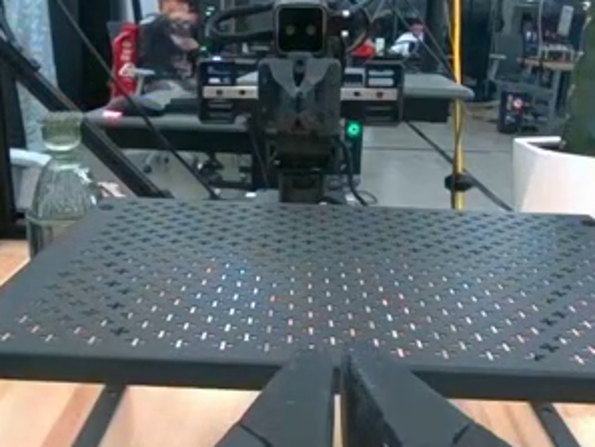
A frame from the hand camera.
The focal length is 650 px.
Work out how far the spot at pixel (307, 25) is from the spot at pixel (221, 343). In cm, please. Digits only. 41.1
If I'm looking through this camera, how far away is the spot at pixel (221, 343), in cm? Digits only. 23.8
Which is nearer in depth, the spot at pixel (513, 365) or the spot at pixel (503, 35)? spot at pixel (513, 365)
Depth to the spot at pixel (325, 347), please. In cm, please. Digits only. 23.7
is the spot at pixel (313, 263) nearer to camera compared to the spot at pixel (31, 157) Yep.
Say whether the spot at pixel (307, 25) is located less than 40 cm from the camera that shot this. Nope.
